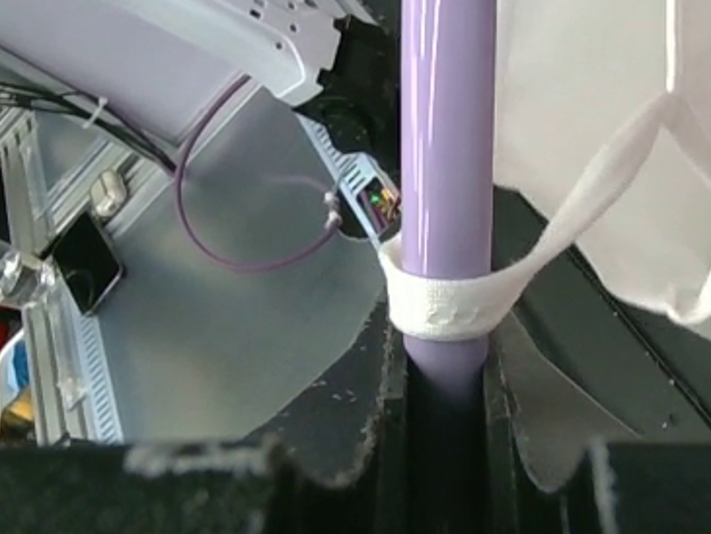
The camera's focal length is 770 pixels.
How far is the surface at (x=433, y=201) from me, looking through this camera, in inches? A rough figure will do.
4in
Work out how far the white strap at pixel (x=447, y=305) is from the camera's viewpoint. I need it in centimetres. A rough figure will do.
10cm
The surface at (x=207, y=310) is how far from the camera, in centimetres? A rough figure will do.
80cm
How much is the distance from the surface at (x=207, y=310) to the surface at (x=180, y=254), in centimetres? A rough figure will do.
10cm
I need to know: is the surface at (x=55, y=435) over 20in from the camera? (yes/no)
Yes
